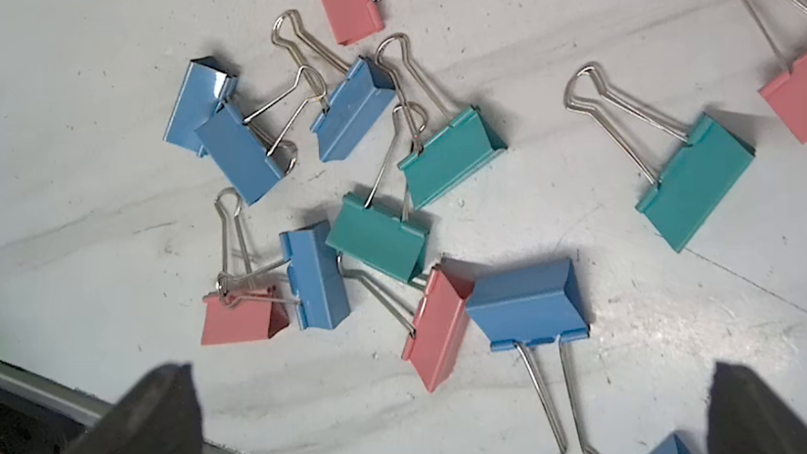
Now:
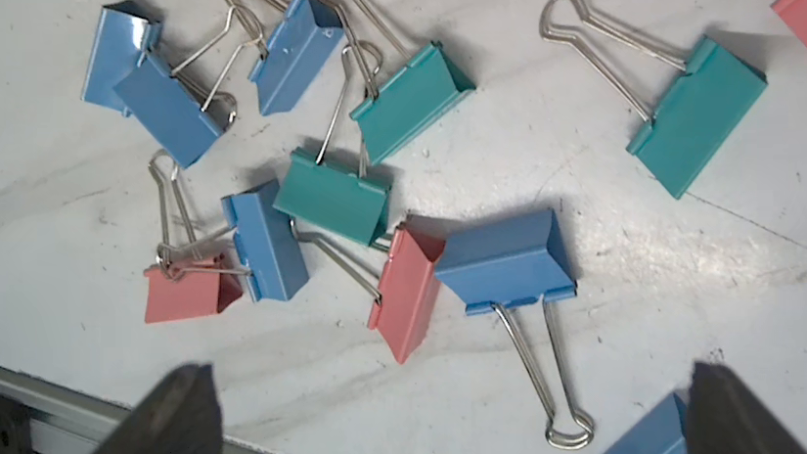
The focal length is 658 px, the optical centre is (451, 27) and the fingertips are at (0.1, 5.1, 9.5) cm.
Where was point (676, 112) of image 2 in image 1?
[678, 177]
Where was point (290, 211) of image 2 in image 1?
[339, 248]
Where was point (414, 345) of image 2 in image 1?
[442, 378]
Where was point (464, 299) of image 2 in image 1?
[489, 336]
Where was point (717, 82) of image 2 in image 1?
[713, 153]
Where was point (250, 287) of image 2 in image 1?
[298, 316]
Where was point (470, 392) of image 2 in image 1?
[491, 426]
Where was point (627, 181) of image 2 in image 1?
[636, 236]
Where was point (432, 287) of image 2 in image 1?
[462, 323]
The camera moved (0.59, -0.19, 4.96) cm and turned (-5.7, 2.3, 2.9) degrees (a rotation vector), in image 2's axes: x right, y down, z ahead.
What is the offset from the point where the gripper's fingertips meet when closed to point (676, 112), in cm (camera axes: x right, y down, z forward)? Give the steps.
In image 1: (678, 177)
Lens distortion: small
Corrected for the turn = (678, 177) rotated by (5.7, -2.3, -2.9) degrees = (651, 97)
Shift in x = 651 − 676 = -25 px
Pixels from centre = 651 − 451 = 200 px
Depth = (focal length × move right − pixels from centre × move ahead) / shift = (658 × 0.59 − 200 × 4.96) / (-25) = (388.22 − 992) / (-25) = -603.78 / (-25) = 24.2 cm
Right of the camera ≈ 8.3 cm
Down from the camera ≈ 2.9 cm
Offset = (right, down, depth) − fingertips = (8.3, 2.9, 24.2) − (0.1, 5.1, 9.5) = (8.2, -2.2, 14.7) cm
Between the fingers? no
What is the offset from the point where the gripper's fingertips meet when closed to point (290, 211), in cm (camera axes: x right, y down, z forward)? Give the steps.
In image 1: (339, 248)
Lens distortion: small
Corrected for the turn = (339, 248) rotated by (5.7, -2.3, -2.9) degrees = (325, 184)
Shift in x = 325 − 290 = 35 px
Pixels from centre = 325 − 451 = -126 px
Depth = (focal length × move right − pixels from centre × move ahead) / shift = (658 × 0.59 − (-126) × 4.96) / 35 = (388.22 − (-624.96)) / 35 = 1013.18 / 35 = 28.9 cm
Right of the camera ≈ -7.1 cm
Down from the camera ≈ 7.6 cm
Offset = (right, down, depth) − fingertips = (-7.1, 7.6, 28.9) − (0.1, 5.1, 9.5) = (-7.2, 2.5, 19.4) cm
Between the fingers? no
